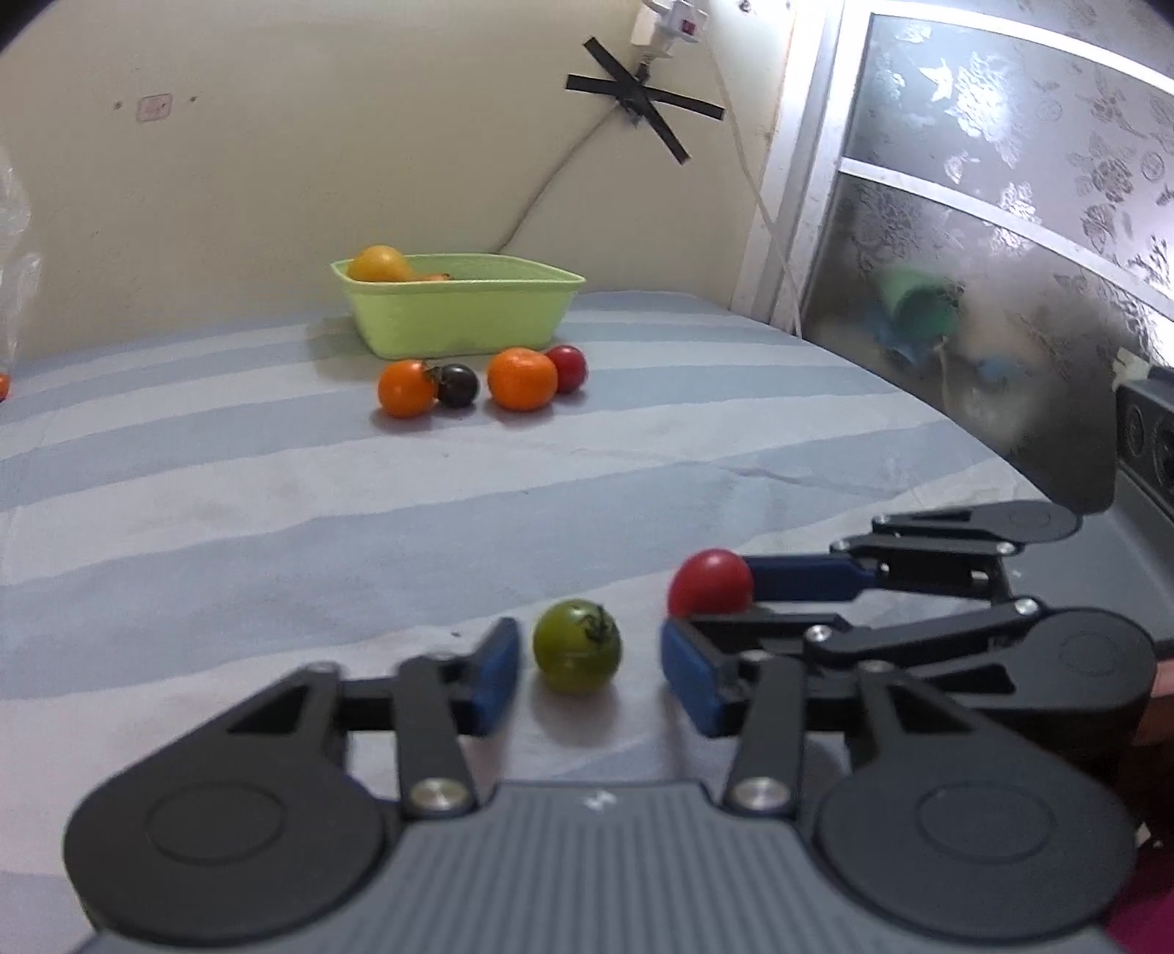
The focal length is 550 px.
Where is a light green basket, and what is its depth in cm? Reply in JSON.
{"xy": [470, 312], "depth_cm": 33.6}
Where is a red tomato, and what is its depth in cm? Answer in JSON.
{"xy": [567, 369], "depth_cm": 31.7}
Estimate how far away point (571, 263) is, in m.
0.602
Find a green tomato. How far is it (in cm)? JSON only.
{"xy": [578, 646], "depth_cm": 14.6}
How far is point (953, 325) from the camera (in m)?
0.560
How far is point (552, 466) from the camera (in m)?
0.258
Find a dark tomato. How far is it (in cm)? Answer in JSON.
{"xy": [457, 384], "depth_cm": 28.1}
